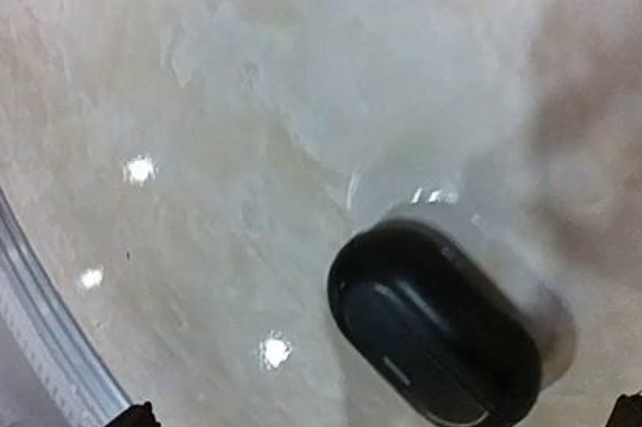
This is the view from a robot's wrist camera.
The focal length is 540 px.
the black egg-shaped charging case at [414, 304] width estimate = 39 mm
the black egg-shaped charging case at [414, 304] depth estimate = 125 mm
